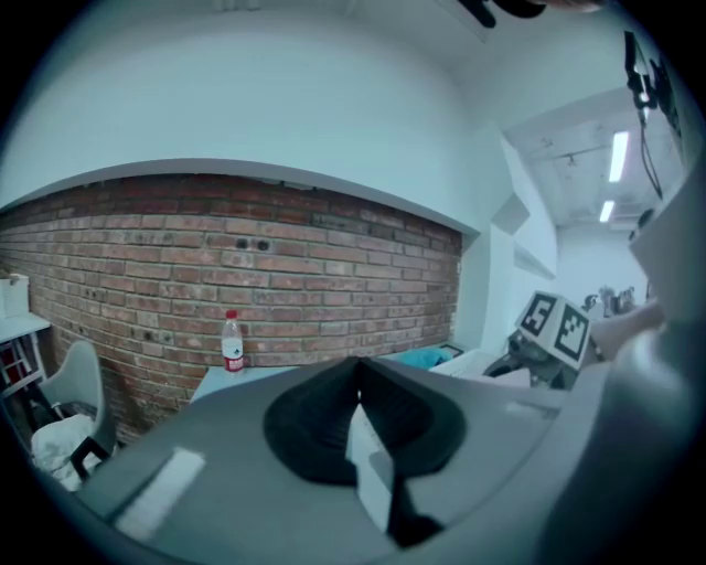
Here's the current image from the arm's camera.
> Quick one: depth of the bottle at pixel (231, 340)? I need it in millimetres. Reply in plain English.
Relative to the camera, the bottle at pixel (231, 340) sits at a depth of 422 mm.
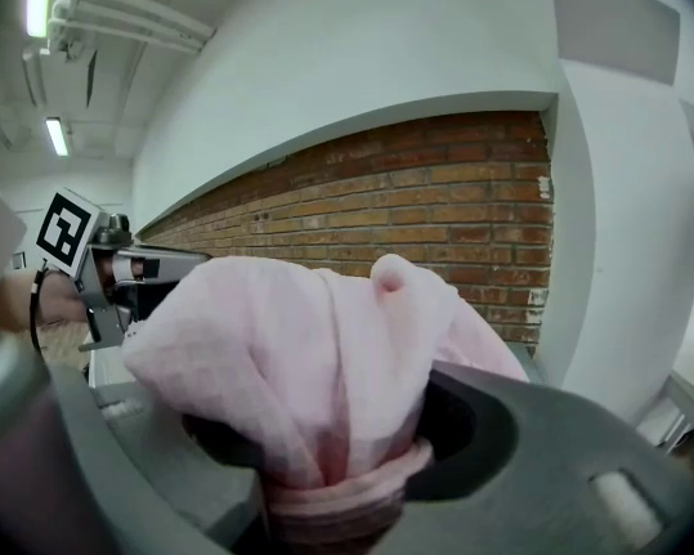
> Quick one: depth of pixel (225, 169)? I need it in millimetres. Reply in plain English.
Relative to the camera, pixel (225, 169) sits at a depth of 736 mm.
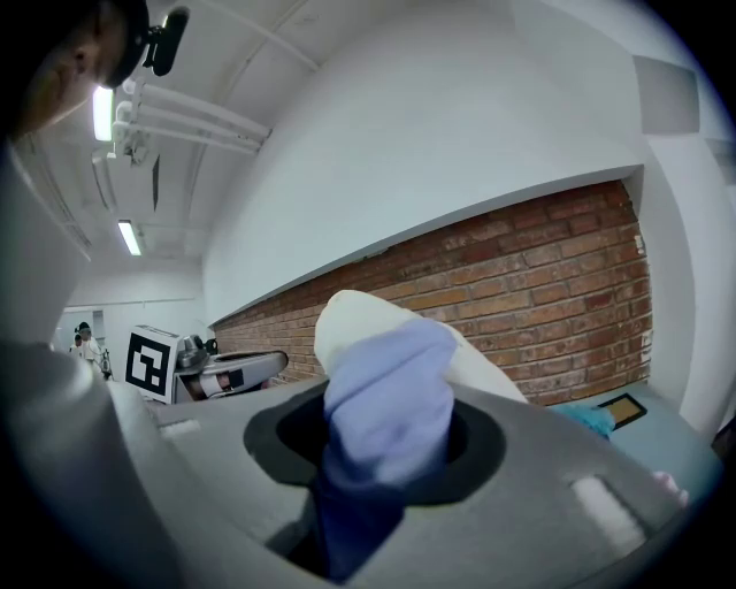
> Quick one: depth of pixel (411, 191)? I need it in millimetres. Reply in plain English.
Relative to the camera, pixel (411, 191) sits at a depth of 477 mm.
